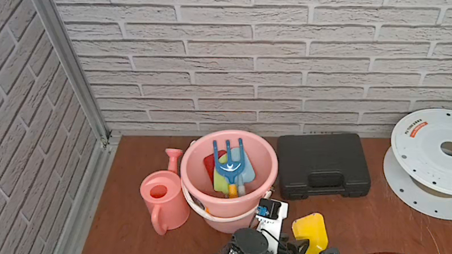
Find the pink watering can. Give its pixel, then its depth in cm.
(170, 208), 94.5 cm
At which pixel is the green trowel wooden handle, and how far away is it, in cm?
(220, 182), 100.0 cm
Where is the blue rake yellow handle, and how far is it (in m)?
(231, 174), 0.991 m
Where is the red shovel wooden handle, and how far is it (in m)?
(209, 167), 1.000 m
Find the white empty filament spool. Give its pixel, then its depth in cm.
(451, 165), 103.8 cm
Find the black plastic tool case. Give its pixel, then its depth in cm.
(336, 164), 109.9 cm
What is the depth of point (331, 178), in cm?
105.7
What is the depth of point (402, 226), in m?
1.04
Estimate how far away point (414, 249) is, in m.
1.00
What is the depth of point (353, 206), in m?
1.07
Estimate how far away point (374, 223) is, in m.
1.04
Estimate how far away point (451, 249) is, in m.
1.00
